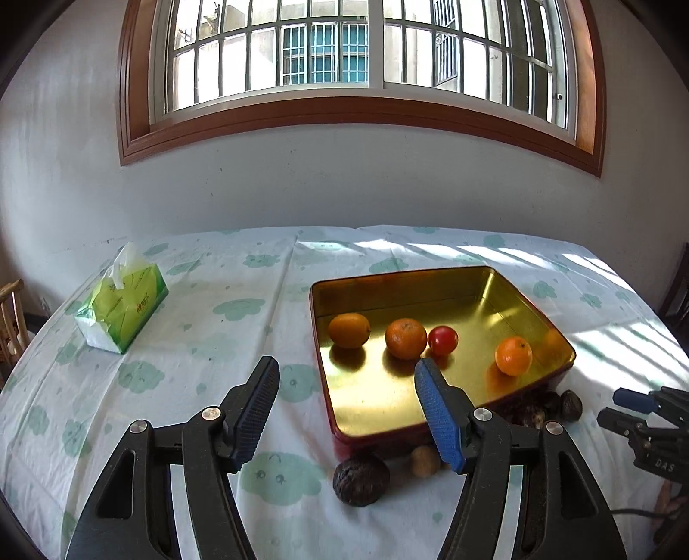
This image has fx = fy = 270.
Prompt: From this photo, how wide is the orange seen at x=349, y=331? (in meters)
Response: 0.04 m

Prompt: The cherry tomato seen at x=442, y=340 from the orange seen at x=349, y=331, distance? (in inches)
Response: 4 in

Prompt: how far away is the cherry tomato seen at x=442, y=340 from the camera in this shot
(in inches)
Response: 10 in

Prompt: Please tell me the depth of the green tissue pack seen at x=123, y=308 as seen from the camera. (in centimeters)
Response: 24 cm

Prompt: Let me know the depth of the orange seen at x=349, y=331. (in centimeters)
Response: 25 cm

